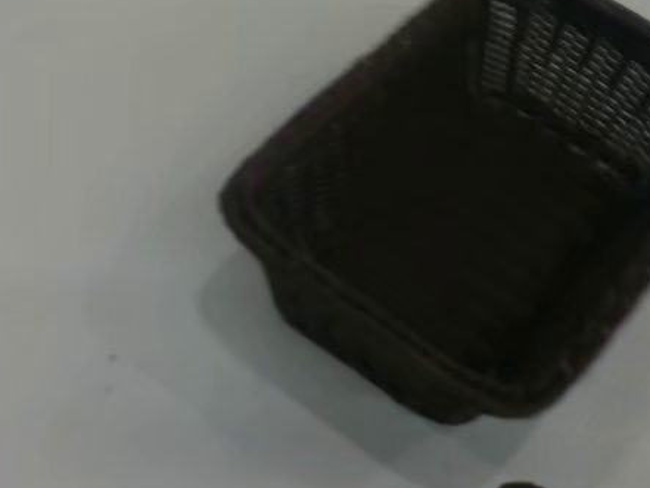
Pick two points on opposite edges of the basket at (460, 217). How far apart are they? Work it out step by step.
Actual span ≈ 18.9 cm
Edge pixels: (340, 78), (640, 292)
Apparent span = √((640 - 340)² + (292 - 78)²) = 369 px
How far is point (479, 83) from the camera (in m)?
0.578
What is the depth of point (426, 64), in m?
0.528
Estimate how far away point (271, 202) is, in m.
0.450
